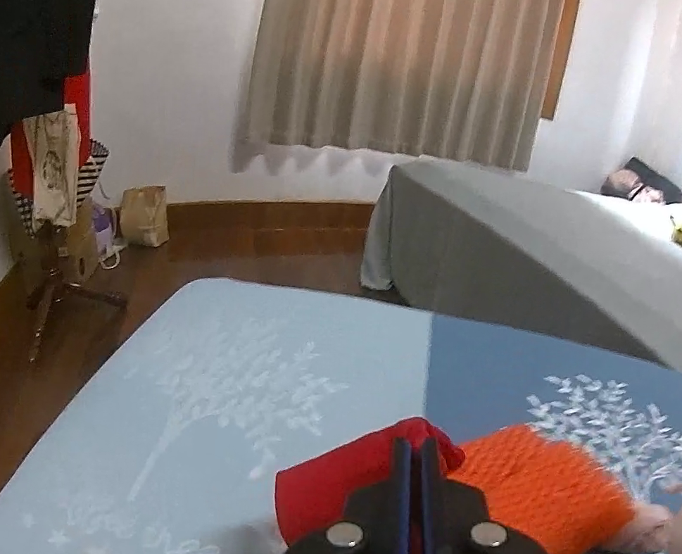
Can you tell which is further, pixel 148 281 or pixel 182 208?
pixel 182 208

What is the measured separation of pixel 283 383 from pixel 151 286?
143.4 cm

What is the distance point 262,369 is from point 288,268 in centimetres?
151.8

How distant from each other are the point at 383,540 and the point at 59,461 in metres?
0.265

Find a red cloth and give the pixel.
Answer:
(333, 483)

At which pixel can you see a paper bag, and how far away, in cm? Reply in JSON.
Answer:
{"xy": [143, 216], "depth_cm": 182.0}

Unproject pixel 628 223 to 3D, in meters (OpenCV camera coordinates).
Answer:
(1.093, -0.251, 1.403)

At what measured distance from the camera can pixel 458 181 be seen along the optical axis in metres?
1.388

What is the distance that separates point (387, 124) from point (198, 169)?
90.6cm

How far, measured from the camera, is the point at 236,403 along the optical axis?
30.4cm

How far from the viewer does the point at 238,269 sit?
1.799 m

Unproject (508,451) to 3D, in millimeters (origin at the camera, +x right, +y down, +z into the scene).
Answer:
(104, 109, 242)

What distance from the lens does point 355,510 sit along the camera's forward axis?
0.082m

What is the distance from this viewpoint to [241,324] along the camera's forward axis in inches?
15.76

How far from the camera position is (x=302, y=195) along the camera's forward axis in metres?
2.129

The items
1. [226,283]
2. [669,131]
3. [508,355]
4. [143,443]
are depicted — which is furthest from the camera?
[669,131]

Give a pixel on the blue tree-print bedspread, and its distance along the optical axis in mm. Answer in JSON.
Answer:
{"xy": [214, 392], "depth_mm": 312}

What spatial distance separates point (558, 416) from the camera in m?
0.311

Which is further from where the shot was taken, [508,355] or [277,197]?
[277,197]

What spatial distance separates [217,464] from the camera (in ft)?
0.819
